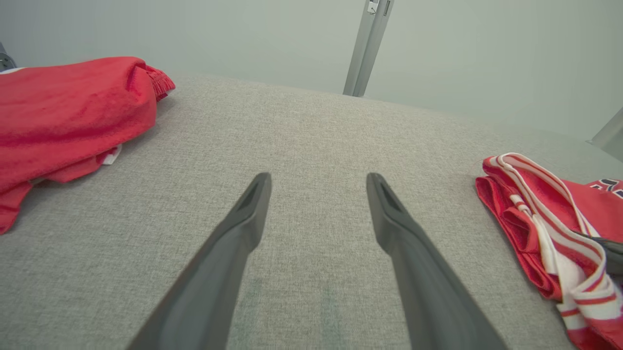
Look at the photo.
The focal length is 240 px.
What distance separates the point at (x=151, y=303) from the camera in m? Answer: It's 0.131 m away.
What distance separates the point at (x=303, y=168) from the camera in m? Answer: It's 0.228 m away.
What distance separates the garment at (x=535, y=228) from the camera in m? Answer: It's 0.187 m away.
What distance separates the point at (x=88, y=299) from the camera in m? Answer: It's 0.127 m away.
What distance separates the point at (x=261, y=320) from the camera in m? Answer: It's 0.135 m away.
